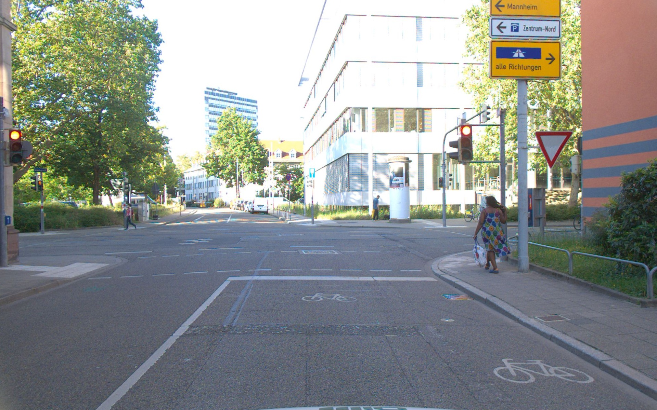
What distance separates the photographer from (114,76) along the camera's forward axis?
32559 millimetres

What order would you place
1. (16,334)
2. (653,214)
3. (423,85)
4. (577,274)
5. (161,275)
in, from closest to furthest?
(16,334)
(653,214)
(577,274)
(161,275)
(423,85)

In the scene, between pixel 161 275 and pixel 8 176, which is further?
pixel 8 176

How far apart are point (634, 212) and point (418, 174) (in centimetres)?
3903

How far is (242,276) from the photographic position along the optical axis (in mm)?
11459

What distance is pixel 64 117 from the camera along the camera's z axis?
36.5m

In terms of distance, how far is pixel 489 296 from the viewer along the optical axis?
898 cm

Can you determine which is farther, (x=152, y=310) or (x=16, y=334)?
(x=152, y=310)

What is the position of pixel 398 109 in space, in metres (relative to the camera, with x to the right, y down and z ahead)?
(5.63, -7.62, 47.78)

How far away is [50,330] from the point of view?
720cm

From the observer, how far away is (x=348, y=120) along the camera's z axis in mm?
47289

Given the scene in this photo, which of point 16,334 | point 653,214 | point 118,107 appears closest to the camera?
point 16,334

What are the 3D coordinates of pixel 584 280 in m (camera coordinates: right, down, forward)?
(4.26, 1.28, 9.36)

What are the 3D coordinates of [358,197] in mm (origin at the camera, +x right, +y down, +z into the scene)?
(2084, -329, 47076)

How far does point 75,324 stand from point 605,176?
14.7 meters

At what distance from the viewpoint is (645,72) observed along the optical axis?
47.8 ft

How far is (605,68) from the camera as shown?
16.2 meters

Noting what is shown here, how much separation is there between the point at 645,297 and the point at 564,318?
151cm

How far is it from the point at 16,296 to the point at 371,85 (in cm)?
3627

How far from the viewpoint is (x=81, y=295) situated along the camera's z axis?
990 cm

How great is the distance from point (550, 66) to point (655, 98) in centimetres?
486

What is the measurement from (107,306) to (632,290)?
8064mm
